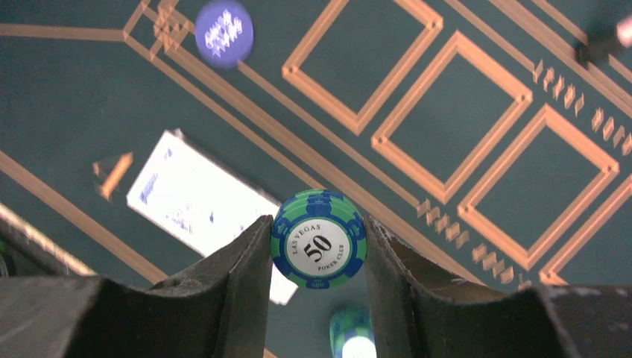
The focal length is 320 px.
what is distance of point <594, 92> to the camera
I need it in centimetres.
~25.1 centimeters
what is distance of point <402, 78> to the camera
I need it in centimetres.
~25.7 centimeters
what is distance of point <182, 159> to the camera
I need it in centimetres.
~25.5 centimeters
what is distance of point <178, 278> to the camera
I need it in centimetres.
~7.8 centimeters
what is distance of point <93, 76> to the camera
I need it in centimetres.
~26.9 centimeters
